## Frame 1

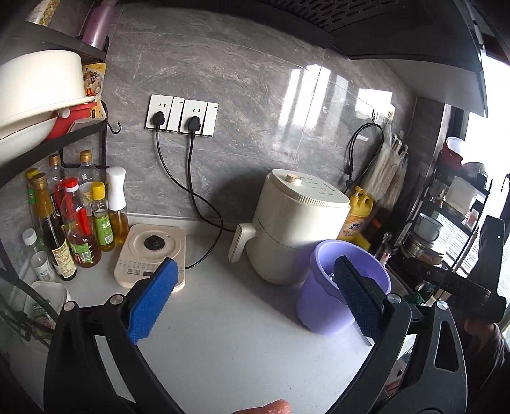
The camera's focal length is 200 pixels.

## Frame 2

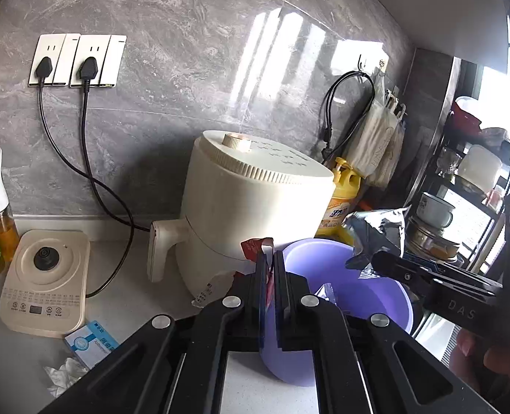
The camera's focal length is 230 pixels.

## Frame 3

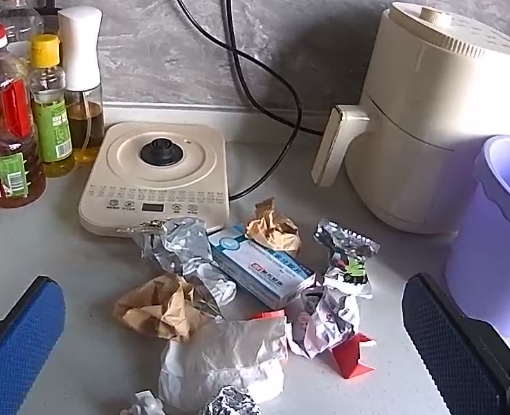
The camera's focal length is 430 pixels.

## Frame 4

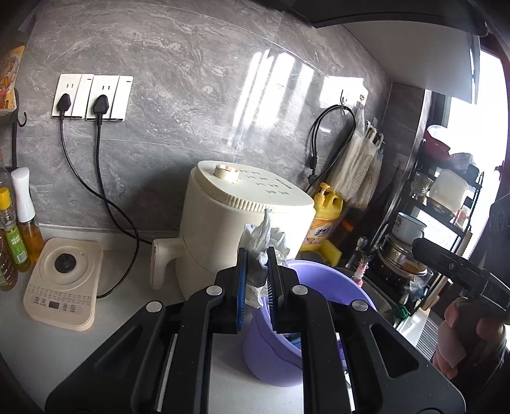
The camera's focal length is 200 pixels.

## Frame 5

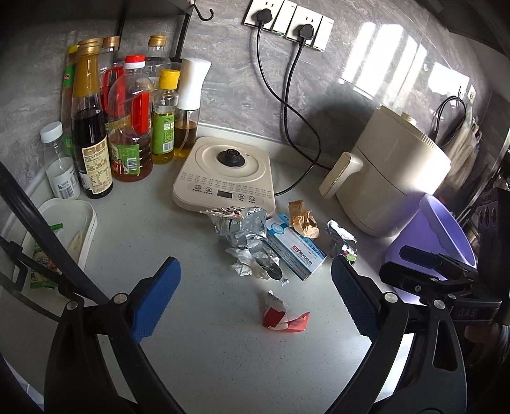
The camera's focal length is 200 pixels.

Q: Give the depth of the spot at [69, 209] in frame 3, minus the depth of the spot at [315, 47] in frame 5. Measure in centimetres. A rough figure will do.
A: 19 cm.
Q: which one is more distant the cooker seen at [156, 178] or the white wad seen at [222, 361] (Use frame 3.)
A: The cooker.
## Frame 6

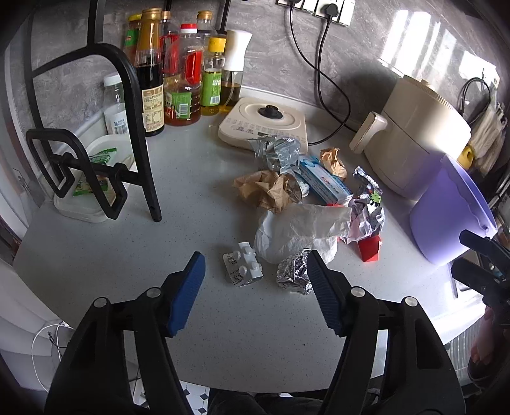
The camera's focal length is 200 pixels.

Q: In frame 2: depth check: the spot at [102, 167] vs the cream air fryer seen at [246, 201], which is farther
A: The spot at [102, 167].
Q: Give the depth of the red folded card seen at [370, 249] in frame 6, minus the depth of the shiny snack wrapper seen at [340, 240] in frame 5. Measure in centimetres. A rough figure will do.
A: -5 cm.
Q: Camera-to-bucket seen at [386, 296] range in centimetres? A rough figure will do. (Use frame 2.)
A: Approximately 28 cm.
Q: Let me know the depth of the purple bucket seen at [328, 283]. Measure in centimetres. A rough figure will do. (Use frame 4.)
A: Approximately 31 cm.
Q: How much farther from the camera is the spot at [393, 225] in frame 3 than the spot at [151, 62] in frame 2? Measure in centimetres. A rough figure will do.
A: 23 cm.
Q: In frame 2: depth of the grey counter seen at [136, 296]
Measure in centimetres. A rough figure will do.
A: Approximately 32 cm.
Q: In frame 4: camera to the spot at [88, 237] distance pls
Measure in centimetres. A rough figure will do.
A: Approximately 33 cm.
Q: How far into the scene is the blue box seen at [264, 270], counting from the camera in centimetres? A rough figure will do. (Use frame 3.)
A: Approximately 41 cm.
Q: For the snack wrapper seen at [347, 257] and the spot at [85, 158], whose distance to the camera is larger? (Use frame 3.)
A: The spot at [85, 158].
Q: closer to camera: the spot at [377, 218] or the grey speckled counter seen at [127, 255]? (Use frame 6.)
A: The grey speckled counter seen at [127, 255].
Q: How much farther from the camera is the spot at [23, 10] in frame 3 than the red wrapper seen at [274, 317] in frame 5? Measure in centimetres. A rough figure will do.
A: 21 cm.
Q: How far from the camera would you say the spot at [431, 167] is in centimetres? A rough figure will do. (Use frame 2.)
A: Approximately 55 cm.
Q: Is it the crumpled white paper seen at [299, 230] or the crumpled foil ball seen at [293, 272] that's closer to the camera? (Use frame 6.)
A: The crumpled foil ball.
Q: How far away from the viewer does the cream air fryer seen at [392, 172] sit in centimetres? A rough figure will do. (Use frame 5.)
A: Approximately 30 cm.
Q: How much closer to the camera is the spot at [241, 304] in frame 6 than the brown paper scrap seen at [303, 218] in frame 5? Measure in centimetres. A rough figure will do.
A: 10 cm.
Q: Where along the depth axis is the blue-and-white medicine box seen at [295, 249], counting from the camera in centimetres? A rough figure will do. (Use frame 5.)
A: Approximately 27 cm.
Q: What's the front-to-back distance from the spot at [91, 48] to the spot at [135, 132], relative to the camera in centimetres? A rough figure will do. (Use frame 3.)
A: Approximately 11 cm.
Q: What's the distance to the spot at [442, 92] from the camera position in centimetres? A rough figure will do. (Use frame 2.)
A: Approximately 50 cm.
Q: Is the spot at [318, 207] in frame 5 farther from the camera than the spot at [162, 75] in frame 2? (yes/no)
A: Yes.
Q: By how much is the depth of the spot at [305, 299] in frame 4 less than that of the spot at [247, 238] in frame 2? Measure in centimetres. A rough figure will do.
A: 20 cm.
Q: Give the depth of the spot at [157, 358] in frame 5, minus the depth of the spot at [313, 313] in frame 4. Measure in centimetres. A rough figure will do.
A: 8 cm.
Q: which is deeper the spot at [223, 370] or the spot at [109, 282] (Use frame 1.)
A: The spot at [109, 282].
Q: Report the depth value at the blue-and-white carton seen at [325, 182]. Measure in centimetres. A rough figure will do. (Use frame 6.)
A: Approximately 28 cm.
